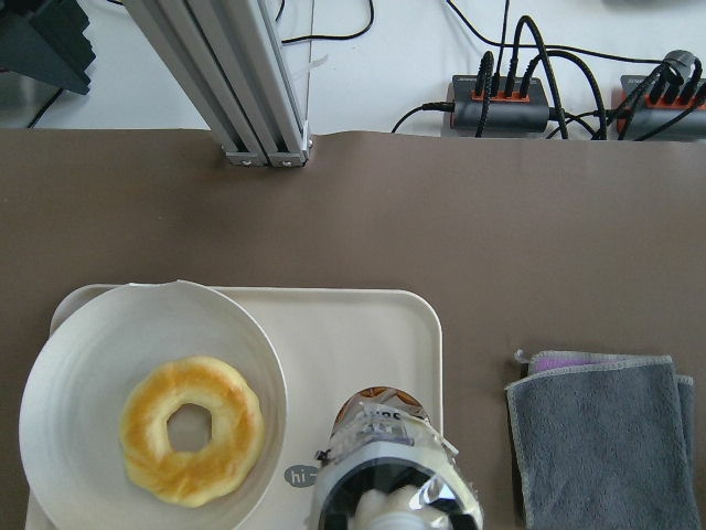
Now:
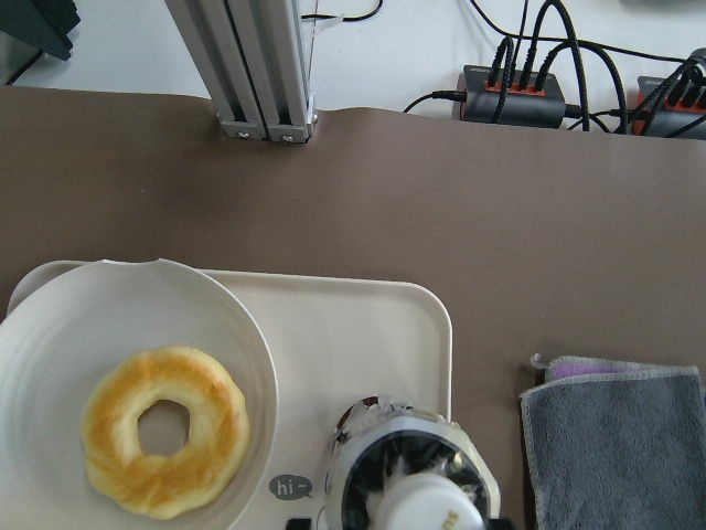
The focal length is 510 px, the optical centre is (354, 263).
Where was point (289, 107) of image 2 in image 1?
[284, 138]
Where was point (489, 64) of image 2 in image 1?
[476, 73]
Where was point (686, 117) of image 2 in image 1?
[667, 114]
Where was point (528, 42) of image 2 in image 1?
[510, 50]
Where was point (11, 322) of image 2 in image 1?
[54, 341]
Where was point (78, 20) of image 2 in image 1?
[94, 56]
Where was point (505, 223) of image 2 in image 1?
[489, 230]
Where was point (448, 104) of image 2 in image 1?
[438, 114]
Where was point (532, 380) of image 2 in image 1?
[518, 372]
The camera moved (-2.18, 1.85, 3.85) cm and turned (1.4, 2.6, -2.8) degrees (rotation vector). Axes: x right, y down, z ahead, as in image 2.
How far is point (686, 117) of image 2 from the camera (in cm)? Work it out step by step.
In image 1: (667, 114)
Lens distortion: small
Corrected for the turn = (667, 114) rotated by (-1.4, -2.6, 2.8) degrees = (640, 146)
Parallax in x = 640 − 686 = -46 px
Pixels from centre = 640 − 354 = 286 px
Depth = (focal length × move right − pixels from centre × move ahead) ÷ parallax = (510 × (-2.18) − 286 × 3.85) ÷ (-46) = (-1111.8 − 1101.1) ÷ (-46) = -2212.9 ÷ (-46) = 48.1 cm
